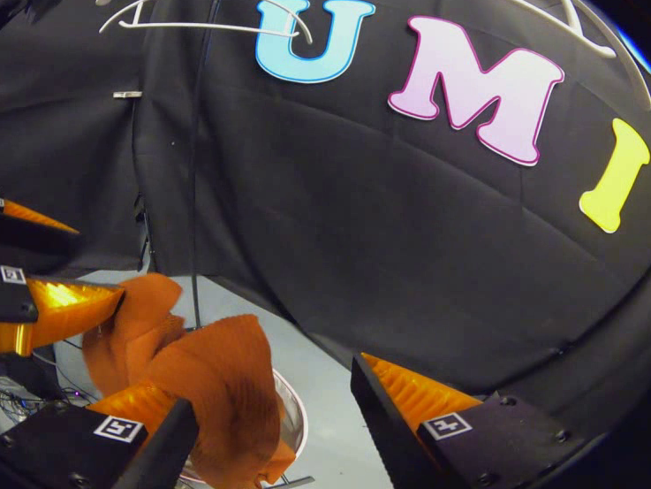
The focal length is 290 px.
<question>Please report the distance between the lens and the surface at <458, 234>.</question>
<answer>60.4cm.</answer>
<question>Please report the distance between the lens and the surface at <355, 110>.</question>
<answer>56.4cm.</answer>
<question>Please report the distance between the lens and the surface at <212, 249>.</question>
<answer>105.2cm.</answer>
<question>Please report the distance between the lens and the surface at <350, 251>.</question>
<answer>76.4cm.</answer>
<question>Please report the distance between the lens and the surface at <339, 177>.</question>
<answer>66.9cm.</answer>
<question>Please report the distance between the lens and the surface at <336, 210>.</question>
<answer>71.8cm.</answer>
